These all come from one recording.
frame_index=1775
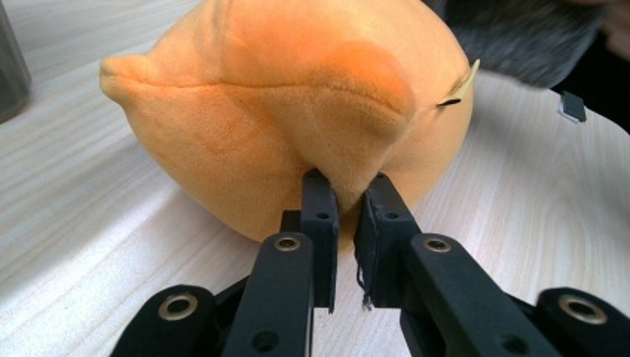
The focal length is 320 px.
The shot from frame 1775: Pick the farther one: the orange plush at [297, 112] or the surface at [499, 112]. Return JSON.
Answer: {"result": "surface at [499, 112]"}
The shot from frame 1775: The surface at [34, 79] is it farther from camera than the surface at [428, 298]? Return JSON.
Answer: {"result": true}
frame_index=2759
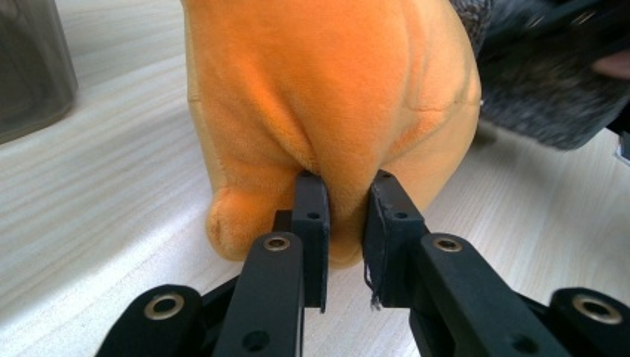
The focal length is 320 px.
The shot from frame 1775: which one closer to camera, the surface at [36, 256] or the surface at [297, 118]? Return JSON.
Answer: {"result": "surface at [297, 118]"}
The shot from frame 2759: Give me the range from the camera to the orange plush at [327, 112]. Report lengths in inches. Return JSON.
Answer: {"result_in": 3.3}
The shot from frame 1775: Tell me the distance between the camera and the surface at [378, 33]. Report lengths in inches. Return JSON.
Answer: {"result_in": 3.6}
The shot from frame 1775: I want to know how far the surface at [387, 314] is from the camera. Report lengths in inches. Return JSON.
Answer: {"result_in": 5.8}
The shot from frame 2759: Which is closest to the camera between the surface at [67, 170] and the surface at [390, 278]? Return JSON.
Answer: {"result": "surface at [390, 278]"}
